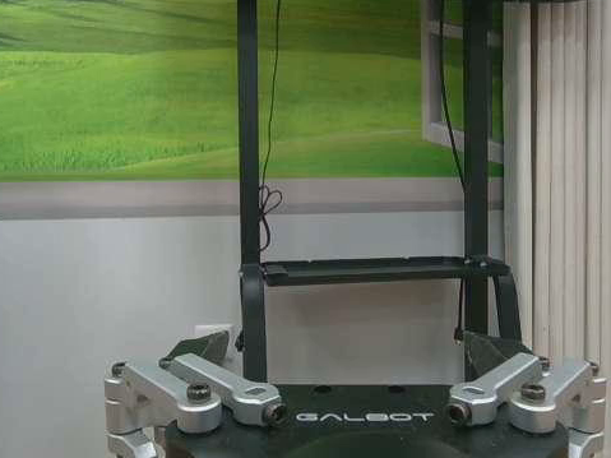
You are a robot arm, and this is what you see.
(1) Give me the range from the camera to pixel (531, 26).
Solution: 112.9 centimetres
(2) Depth of pixel (93, 439) from the viewer?
Solution: 116.9 centimetres
(3) I need the actual distance from pixel (531, 26) to pixel (338, 3), not the on-screen one.
Solution: 45.2 centimetres
(4) Find the distance between pixel (450, 216) and the camera.
Solution: 124.2 centimetres
(5) Depth estimate for pixel (532, 253), please.
Solution: 113.9 centimetres
(6) Measure the straight-line distance from pixel (79, 59) to pixel (142, 180).
Solution: 30.0 centimetres
